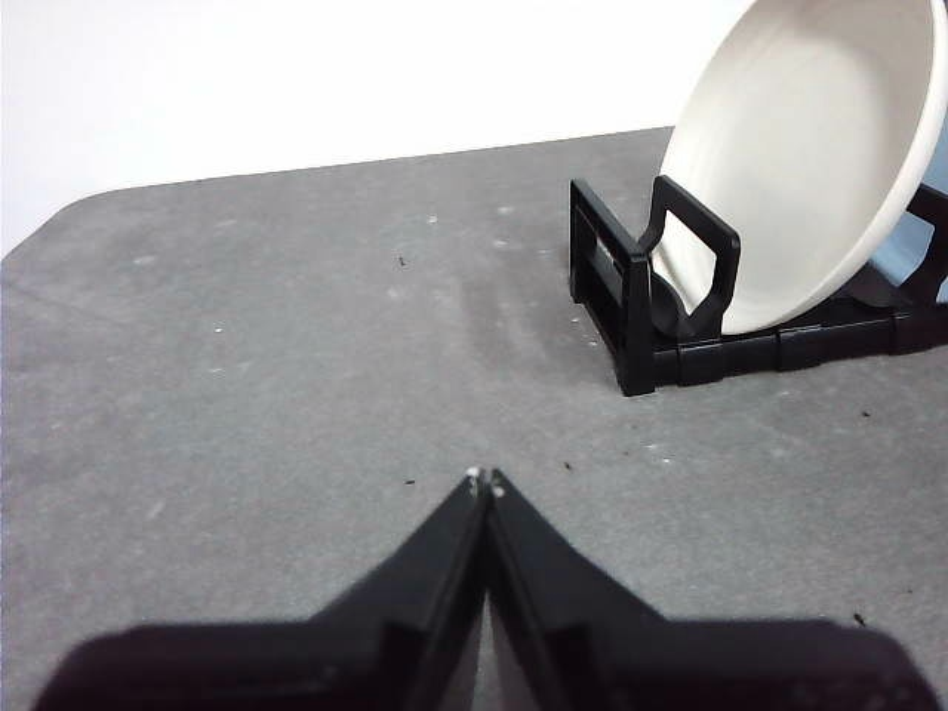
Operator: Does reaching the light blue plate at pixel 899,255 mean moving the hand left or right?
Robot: Right.
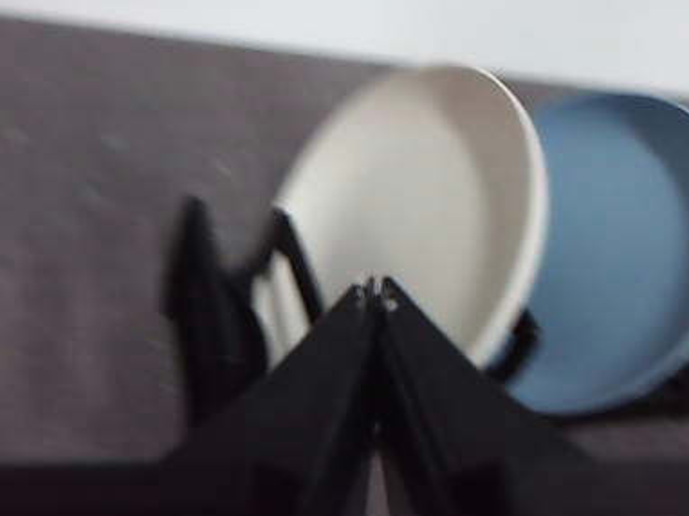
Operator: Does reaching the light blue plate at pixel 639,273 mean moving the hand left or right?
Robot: Right.
